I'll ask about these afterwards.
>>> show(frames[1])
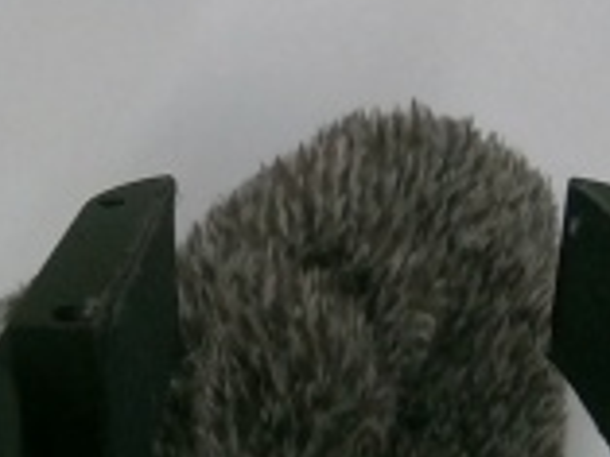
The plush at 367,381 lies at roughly 11.6 centimeters from the camera.
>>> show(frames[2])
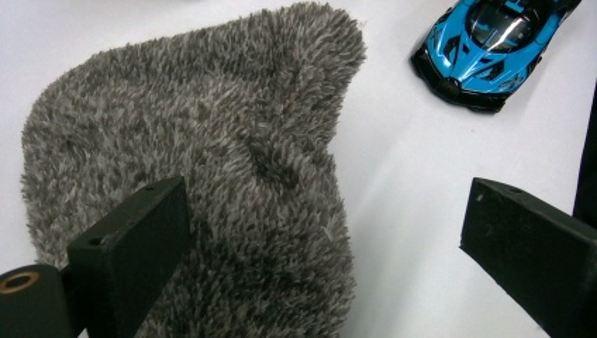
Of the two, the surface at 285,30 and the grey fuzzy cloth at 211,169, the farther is the surface at 285,30.
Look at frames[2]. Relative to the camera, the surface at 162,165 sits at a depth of 11.0 centimeters.
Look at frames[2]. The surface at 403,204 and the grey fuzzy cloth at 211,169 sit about 11.2 centimeters from each other.
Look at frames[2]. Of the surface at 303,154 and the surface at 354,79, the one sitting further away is the surface at 354,79.
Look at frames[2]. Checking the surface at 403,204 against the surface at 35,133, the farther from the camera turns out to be the surface at 403,204.
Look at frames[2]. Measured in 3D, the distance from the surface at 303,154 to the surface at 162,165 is 5.1 centimeters.
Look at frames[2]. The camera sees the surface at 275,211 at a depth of 9.6 centimeters.
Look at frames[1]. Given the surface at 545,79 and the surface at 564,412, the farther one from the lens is the surface at 545,79.
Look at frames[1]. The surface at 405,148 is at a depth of 14.1 centimeters.
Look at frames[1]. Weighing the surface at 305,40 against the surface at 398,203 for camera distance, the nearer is the surface at 398,203.
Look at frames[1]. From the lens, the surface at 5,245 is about 18.0 centimeters away.
